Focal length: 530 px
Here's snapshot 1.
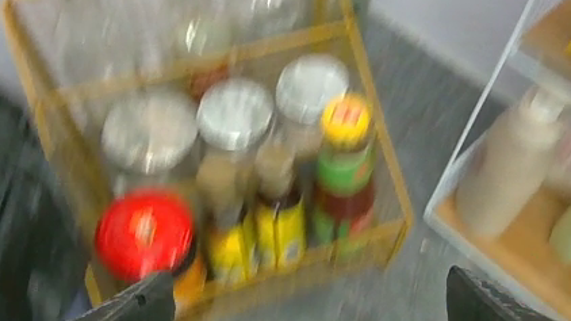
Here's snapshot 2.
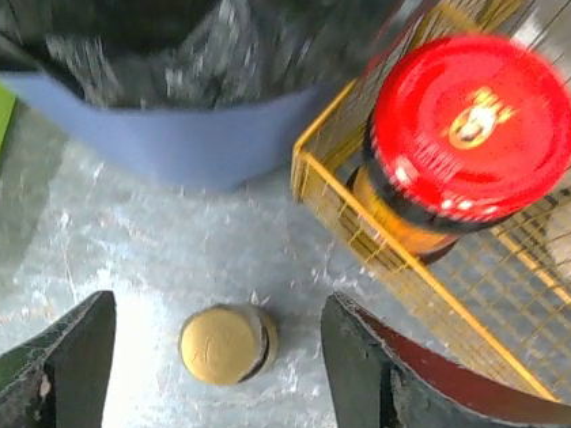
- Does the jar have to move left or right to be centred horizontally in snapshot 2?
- Left.
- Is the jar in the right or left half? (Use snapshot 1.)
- Left.
